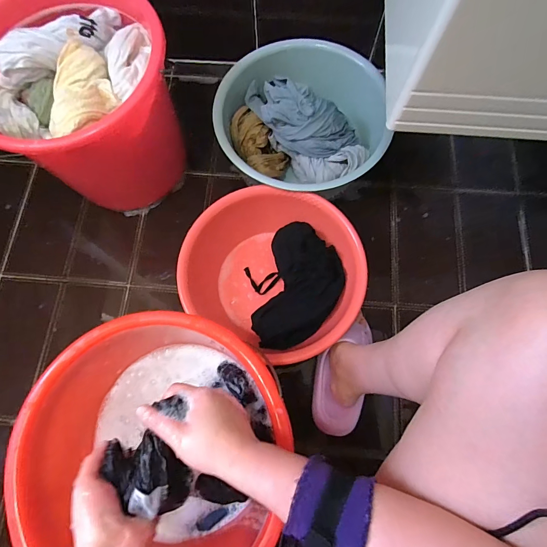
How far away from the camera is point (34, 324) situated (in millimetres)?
763

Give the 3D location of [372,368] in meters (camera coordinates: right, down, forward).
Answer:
(0.144, 0.138, 0.499)

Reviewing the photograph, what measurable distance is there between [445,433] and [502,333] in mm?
102

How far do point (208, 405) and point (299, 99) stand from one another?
0.618 meters

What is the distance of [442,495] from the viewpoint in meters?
0.303

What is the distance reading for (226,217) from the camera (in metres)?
0.704

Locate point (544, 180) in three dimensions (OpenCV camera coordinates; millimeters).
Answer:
(799, -275, 1014)

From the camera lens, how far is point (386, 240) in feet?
2.732

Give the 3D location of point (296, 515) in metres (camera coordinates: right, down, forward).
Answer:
(0.020, 0.212, 0.301)

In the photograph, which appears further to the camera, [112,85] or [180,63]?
[180,63]

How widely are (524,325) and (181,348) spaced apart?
50.3 centimetres

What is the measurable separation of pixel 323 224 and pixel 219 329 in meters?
0.357

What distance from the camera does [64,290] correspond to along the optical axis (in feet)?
2.543

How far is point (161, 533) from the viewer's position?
0.526 m

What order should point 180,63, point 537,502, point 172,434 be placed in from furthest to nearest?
point 180,63, point 172,434, point 537,502

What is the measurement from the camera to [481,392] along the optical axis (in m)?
0.276

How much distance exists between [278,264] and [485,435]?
1.731 ft

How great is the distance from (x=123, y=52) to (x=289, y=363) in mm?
617

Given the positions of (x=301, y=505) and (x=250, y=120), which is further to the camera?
(x=250, y=120)

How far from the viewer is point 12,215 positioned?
0.849 meters

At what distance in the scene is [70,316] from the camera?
0.784 metres

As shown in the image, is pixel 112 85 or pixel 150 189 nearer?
pixel 112 85

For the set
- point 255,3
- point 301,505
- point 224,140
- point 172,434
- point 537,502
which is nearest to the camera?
point 537,502
